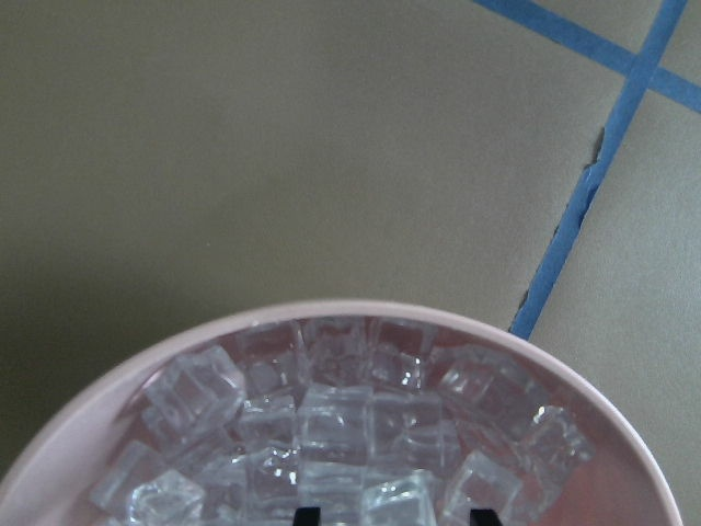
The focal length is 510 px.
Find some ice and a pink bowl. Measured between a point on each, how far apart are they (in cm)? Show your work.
Ice: at (336, 344), depth ≈ 17.5 cm
Pink bowl: at (619, 488), depth ≈ 15.6 cm
Difference in the image plane ≈ 9.7 cm
Depth difference = 17.5 - 15.6 = 1.9 cm
Straight-line distance = sqrt(difference in the image plane^2 + depth difference^2) = sqrt(9.7^2 + 1.9^2) = 9.9 cm
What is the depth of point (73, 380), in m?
0.22
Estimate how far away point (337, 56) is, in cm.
21.1
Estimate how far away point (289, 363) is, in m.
0.18
